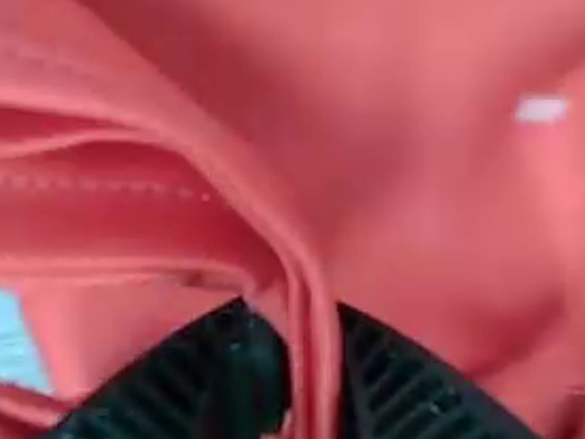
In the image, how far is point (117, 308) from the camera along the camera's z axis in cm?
16.4

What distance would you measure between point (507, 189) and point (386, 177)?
0.020 metres

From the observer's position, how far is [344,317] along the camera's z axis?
5.13 inches

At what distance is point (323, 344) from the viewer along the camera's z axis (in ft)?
0.403

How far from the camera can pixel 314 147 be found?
15.7cm

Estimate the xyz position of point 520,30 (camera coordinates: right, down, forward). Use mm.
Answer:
(35, -29, 146)

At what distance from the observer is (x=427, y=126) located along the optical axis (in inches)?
6.02

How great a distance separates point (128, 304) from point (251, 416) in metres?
0.047

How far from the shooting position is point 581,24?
14.5 cm

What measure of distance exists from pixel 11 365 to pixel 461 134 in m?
0.097

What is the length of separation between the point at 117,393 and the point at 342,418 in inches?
1.10

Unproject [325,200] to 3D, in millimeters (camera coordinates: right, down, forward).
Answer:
(5, -3, 159)

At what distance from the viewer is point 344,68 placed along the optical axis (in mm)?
151

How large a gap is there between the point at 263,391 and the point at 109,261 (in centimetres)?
4.2

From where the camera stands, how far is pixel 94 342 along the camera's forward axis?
0.548 feet

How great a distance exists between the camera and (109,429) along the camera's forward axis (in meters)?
0.103

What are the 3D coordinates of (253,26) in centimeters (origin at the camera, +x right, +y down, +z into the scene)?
(-0.6, -3.0, 14.9)
